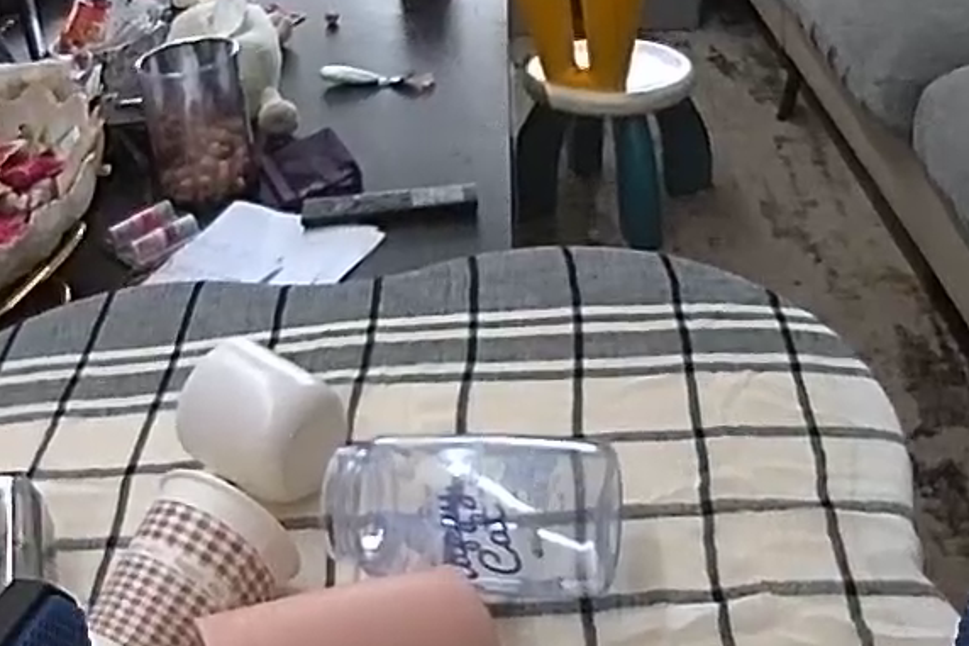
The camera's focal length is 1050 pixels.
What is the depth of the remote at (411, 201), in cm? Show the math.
Physical size ≈ 15.8 cm
Endpoints: (300, 212), (477, 195)
Apparent size = sqrt((477 - 300)^2 + (212 - 195)^2) = 178 px
Depth = focal length * physical size / apparent size = 1050 * 15.8 / 178 = 93.2 cm
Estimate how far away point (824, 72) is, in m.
1.635
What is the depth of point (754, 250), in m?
1.599
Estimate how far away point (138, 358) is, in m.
0.610
